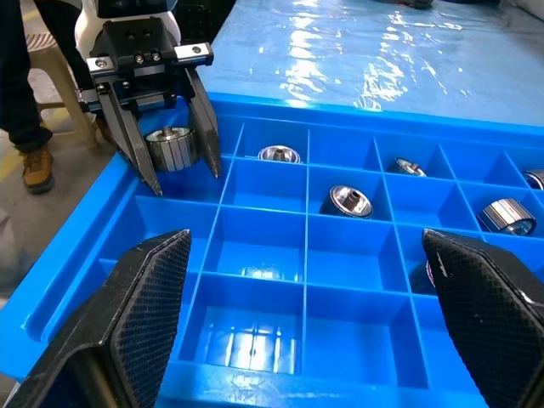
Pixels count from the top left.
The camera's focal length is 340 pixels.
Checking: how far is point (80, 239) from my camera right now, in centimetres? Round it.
The camera is 16 centimetres from point (80, 239).

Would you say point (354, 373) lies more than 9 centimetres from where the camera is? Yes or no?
yes

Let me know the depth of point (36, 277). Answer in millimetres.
It's 146 millimetres away.

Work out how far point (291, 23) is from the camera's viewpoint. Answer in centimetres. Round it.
About 62 centimetres.

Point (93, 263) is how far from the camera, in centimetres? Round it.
Roughly 17 centimetres.

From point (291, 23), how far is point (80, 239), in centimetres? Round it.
59 centimetres or so.

